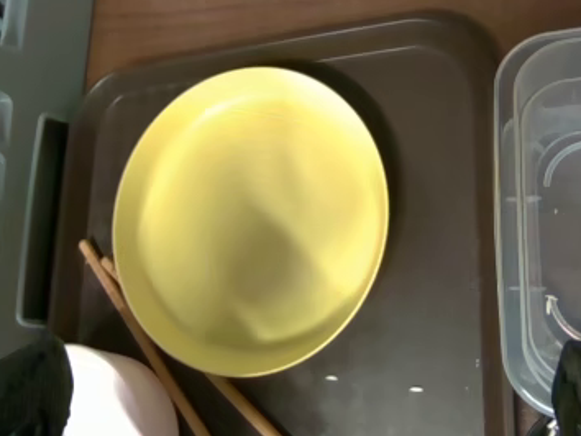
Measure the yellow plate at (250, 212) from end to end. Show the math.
True size: about 18.6 cm
Endpoints: (201, 369), (299, 74)
Size in the image = sqrt((299 - 201)^2 + (369 - 74)^2) = 311 px
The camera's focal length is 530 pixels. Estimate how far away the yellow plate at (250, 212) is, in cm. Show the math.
Distance from the camera = focal length * true size / size in the image = 530 * 18.6 / 311 = 31.7 cm
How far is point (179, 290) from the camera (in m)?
0.344
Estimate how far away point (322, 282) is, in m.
0.309
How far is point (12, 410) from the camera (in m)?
0.077
